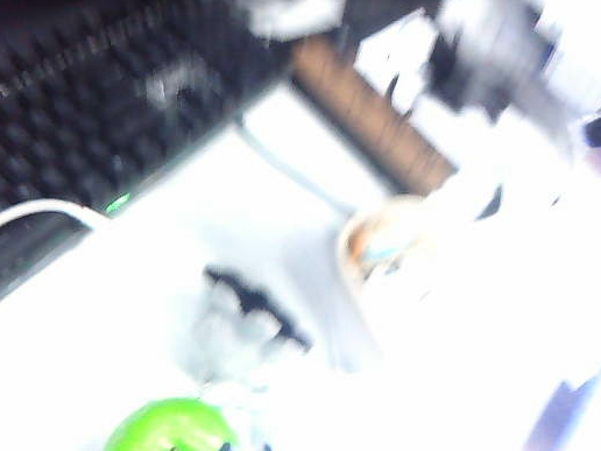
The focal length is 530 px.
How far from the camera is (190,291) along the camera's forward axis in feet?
1.259

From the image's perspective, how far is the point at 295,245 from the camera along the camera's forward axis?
438mm

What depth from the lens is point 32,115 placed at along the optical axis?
35.9cm

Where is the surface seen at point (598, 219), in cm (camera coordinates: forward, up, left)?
(60.3, 0.6, -33.6)

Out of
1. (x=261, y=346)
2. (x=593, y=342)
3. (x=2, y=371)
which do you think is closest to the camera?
(x=2, y=371)

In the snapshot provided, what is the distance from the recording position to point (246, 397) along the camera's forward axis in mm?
358

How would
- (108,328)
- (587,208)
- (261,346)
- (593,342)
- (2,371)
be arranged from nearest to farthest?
(2,371)
(108,328)
(261,346)
(593,342)
(587,208)

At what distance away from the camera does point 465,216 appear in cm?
52.8

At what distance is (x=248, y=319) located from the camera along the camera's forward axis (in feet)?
1.261

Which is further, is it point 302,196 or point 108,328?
point 302,196

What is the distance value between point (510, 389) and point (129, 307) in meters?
0.294

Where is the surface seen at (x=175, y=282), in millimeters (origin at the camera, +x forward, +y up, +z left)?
(383, -42, 91)

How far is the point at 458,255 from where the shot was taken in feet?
1.435

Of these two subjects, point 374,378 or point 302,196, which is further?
point 302,196

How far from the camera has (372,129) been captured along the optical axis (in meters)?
0.496

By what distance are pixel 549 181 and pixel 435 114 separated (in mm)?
153

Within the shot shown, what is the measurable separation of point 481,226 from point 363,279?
0.609 feet

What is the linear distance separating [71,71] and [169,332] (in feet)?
0.659

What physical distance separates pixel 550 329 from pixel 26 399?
433 mm

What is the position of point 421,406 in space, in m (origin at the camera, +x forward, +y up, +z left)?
(0.393, -0.135, -0.090)

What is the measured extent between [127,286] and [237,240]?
9.2 cm

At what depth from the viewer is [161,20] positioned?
0.444 meters

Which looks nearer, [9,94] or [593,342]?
[9,94]
